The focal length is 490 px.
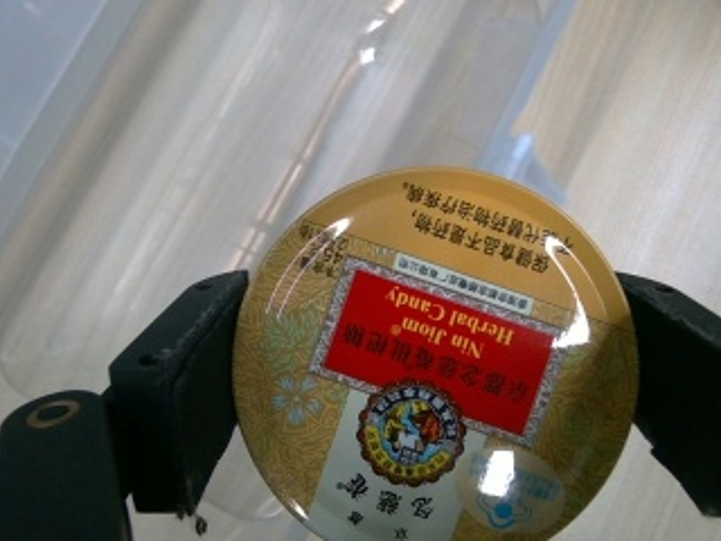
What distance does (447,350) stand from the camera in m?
0.079

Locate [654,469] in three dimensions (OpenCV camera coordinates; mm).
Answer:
(138, 93, 221)

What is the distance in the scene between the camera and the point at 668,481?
0.220m

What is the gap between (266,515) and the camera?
23.2 cm

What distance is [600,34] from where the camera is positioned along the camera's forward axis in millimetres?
243

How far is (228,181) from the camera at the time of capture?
25.0cm

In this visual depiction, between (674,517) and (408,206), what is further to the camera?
(674,517)

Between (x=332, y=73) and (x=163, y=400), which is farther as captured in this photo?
(x=332, y=73)

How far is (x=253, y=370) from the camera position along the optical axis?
8.2 cm

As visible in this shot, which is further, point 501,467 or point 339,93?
point 339,93

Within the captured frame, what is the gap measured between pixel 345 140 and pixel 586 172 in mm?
121

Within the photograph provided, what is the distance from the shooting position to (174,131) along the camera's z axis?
0.835 feet

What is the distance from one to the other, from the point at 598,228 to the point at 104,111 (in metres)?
0.258

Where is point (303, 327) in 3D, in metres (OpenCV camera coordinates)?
(-0.009, 0.009, 0.081)

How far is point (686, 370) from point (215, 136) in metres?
0.233

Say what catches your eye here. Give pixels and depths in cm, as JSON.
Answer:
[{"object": "round gold candy tin", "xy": [435, 361], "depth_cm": 7.9}]

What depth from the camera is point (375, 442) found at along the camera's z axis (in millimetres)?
80

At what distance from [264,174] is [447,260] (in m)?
0.186
